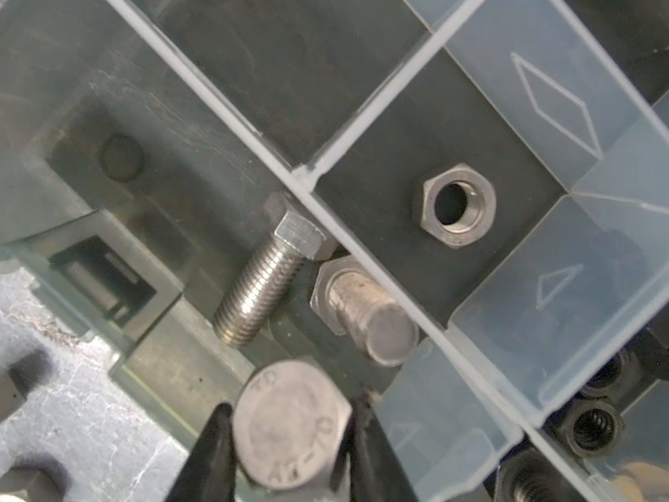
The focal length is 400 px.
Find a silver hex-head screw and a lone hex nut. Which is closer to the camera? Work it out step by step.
Silver hex-head screw: at (292, 447), depth ≈ 7.8 cm
Lone hex nut: at (455, 211), depth ≈ 14.0 cm
Depths: 7.8 < 14.0
Closer to the camera: silver hex-head screw
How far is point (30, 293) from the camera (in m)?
0.15
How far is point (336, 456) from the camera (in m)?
0.08
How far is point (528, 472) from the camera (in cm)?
13.9
